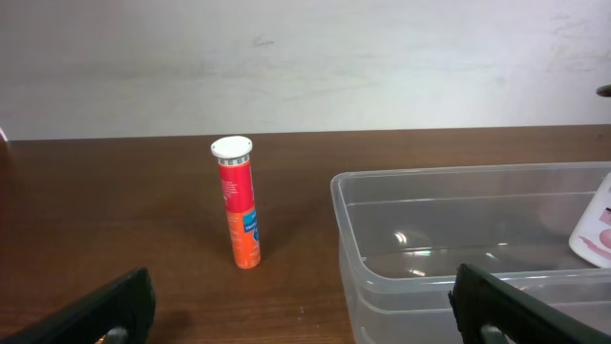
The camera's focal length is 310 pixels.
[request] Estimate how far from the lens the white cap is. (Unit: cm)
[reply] 26.3 cm
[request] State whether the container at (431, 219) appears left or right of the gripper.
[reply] right
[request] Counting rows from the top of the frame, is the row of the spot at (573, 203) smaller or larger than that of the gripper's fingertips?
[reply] smaller
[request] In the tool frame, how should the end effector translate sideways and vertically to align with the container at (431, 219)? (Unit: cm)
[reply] right by 13.2 cm, then down by 11.4 cm
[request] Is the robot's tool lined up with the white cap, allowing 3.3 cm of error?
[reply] no
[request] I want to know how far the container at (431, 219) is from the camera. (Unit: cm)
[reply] 32.3 cm
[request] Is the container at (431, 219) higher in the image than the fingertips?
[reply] yes
